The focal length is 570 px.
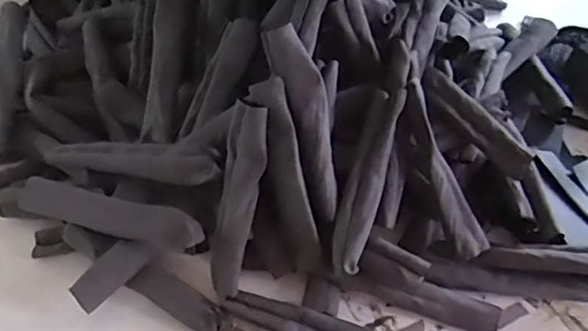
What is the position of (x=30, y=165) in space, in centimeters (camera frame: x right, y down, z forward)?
(-29.2, 0.0, 62.1)

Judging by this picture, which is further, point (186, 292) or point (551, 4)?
point (551, 4)

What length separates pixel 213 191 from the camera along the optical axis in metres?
0.569

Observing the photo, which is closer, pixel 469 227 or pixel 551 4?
pixel 469 227

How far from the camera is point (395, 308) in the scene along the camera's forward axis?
0.570 metres

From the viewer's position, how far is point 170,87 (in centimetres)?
58.8

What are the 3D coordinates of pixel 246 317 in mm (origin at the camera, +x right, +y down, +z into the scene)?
(-45, 144, 538)

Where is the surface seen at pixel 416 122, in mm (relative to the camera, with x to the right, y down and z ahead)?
(122, -43, 576)

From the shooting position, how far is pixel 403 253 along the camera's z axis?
548 millimetres

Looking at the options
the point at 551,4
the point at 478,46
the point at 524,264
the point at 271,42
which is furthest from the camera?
the point at 551,4

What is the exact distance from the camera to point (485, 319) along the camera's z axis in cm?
55.5

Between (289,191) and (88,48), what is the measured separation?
0.303 m

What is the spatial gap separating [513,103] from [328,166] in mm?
318

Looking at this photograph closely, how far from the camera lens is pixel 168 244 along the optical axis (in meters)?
0.543

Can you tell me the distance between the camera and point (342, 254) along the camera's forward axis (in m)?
0.538

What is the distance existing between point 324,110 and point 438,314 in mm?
228

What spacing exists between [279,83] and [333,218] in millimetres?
139

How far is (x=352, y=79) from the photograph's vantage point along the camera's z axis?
63.1cm

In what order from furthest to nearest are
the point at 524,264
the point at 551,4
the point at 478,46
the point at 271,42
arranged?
the point at 551,4
the point at 478,46
the point at 524,264
the point at 271,42

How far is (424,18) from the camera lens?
0.622 meters

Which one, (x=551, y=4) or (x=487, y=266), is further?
(x=551, y=4)

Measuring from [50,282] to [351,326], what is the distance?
11.71 inches

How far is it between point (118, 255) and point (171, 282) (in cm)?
5.7
